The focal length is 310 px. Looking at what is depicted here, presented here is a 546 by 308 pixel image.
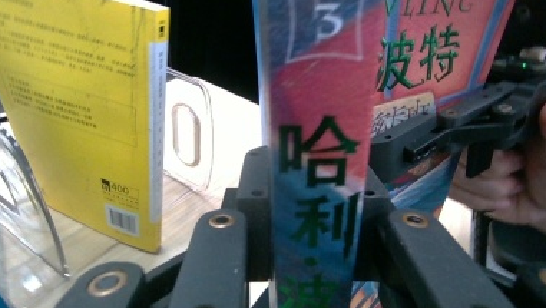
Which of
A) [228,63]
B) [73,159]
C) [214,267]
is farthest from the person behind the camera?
[228,63]

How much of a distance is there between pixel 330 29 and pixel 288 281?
58 mm

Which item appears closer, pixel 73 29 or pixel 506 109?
pixel 506 109

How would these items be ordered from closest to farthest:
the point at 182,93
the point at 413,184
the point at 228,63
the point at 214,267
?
the point at 214,267 < the point at 413,184 < the point at 182,93 < the point at 228,63

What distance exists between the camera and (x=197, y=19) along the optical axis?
4.610ft

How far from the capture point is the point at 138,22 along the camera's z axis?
0.636 feet

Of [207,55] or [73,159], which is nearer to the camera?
[73,159]

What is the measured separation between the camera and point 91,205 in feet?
0.971

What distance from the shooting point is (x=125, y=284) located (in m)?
0.059

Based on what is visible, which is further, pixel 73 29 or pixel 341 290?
pixel 73 29

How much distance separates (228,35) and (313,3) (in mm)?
1434

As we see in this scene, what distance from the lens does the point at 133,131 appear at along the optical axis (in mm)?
237

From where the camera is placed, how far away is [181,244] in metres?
0.322

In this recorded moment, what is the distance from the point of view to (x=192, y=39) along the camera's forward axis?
1.458m

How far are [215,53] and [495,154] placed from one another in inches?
55.25

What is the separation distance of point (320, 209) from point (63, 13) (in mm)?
229

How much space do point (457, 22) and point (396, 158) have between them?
0.212 feet

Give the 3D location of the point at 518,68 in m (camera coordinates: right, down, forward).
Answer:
(0.132, -0.046, 0.167)

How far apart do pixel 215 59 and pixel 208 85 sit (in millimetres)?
846

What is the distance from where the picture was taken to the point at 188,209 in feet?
1.188

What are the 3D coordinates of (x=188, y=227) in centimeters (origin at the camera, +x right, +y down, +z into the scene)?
(-9.3, 8.1, 34.3)

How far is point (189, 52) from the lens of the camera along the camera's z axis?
1492 millimetres

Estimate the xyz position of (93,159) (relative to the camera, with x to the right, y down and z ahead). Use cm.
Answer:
(-15.4, 0.5, 26.4)
